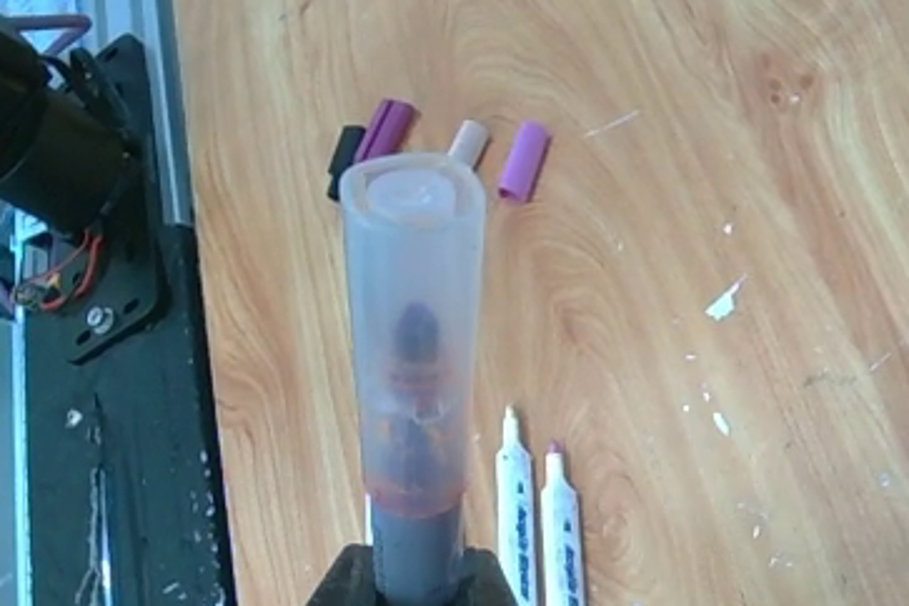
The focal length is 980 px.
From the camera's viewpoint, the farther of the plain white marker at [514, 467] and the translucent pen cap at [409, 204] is the plain white marker.
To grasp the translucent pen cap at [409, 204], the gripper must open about 0.011 meters.
